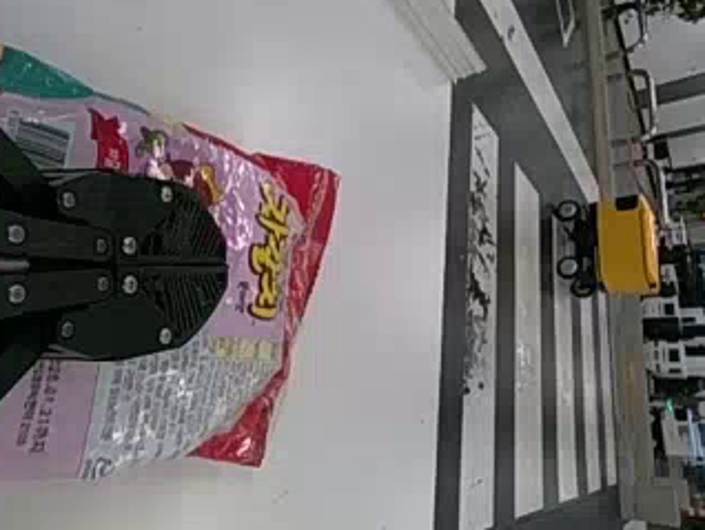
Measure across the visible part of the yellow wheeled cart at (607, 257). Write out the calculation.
Actual size ≈ 73.4 cm
Edge pixels: (605, 203), (609, 292)
Size in the image = √((609 − 605)² + (292 − 203)²) = 89 px
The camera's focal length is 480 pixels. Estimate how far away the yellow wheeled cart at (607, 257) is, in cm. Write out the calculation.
Distance = focal length × actual size / size in the image = 480 × 73.4 / 89 = 395.9 cm
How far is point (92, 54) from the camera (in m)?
0.24
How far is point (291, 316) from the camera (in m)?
0.27
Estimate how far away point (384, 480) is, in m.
0.41
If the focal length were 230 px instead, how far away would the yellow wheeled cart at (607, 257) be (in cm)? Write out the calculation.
Distance = focal length × actual size / size in the image = 230 × 73.4 / 89 = 189.7 cm
